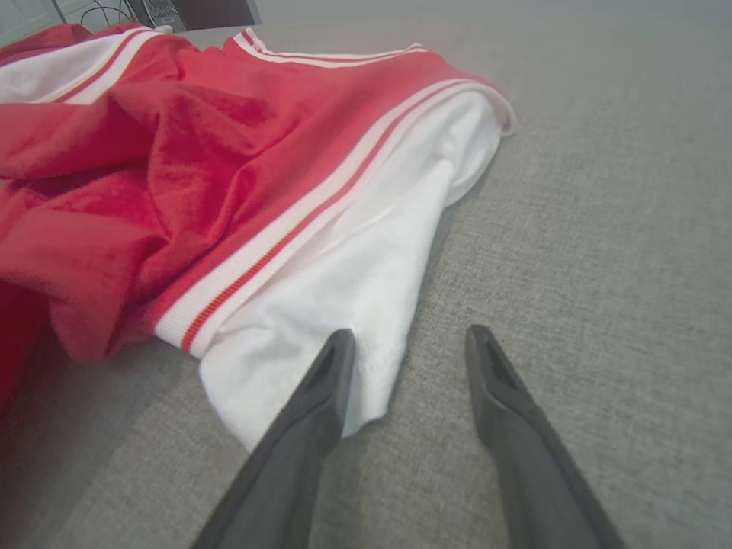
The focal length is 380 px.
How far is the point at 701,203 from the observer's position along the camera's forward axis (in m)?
0.11

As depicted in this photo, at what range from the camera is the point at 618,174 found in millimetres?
123

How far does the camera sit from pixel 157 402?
0.12m

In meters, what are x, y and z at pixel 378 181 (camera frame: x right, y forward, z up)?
(0.004, 0.126, 0.030)

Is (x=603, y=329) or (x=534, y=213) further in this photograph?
(x=534, y=213)

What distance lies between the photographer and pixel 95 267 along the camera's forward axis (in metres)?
0.10

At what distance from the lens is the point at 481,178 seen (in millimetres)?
138

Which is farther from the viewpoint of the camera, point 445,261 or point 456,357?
point 445,261

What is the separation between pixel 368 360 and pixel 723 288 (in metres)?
0.10

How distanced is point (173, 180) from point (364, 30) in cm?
24.0

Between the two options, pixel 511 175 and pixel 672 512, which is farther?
pixel 511 175

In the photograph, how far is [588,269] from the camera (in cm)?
10.2

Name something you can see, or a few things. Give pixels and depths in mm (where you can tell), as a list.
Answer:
- red shirt (146,175)
- white sleeve (359,290): 109 mm

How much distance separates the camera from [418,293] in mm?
108

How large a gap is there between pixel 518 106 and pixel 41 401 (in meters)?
0.21

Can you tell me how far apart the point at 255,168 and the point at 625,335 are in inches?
4.82

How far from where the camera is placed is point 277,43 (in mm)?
324

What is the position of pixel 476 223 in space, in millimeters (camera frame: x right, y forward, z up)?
(36, 124, 17)
